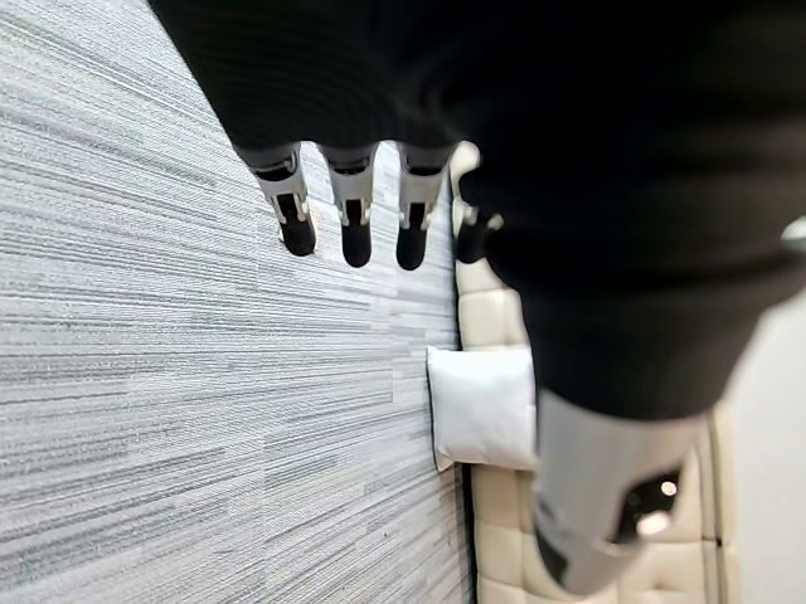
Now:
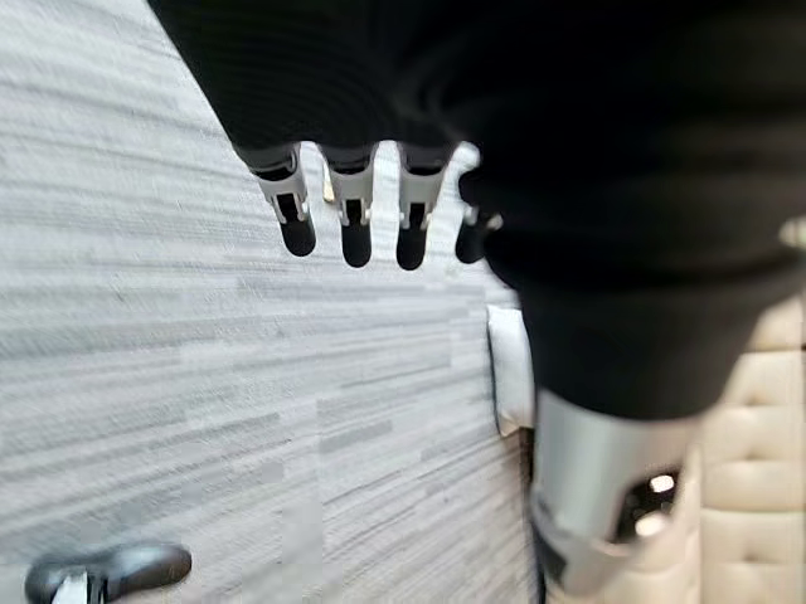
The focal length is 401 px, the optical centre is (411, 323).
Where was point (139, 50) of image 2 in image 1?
[108, 91]
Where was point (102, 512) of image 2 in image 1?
[32, 553]
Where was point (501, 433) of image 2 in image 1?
[438, 468]
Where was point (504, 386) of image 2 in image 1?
[441, 423]
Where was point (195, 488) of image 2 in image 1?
[132, 528]
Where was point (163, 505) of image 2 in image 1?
[96, 546]
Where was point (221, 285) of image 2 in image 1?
[173, 316]
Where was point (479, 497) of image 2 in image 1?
[418, 531]
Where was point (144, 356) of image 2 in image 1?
[88, 387]
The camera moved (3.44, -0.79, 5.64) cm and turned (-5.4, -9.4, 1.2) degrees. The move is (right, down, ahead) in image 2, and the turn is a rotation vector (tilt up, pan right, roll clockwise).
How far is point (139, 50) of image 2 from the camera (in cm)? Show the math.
In image 1: (108, 91)
Lens distortion: small
Corrected for the turn = (108, 91) rotated by (5.4, 9.4, -1.2) degrees = (183, 71)
Parallax in x = 183 - 139 = 44 px
Pixels from centre = 183 - 411 = -228 px
Depth = (focal length × move right - pixels from centre × move ahead) / parallax = (401 × 3.44 - (-228) × 5.64) / 44 = (1379.44 - (-1285.92)) / 44 = 2665.36 / 44 = 60.6 cm
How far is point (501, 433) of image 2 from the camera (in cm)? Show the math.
In image 1: (438, 468)
Lens distortion: small
Corrected for the turn = (438, 468) rotated by (5.4, 9.4, -1.2) degrees = (506, 428)
Parallax in x = 506 - 501 = 5 px, too small to triangulate
Estimated depth ≈ 129.1 cm
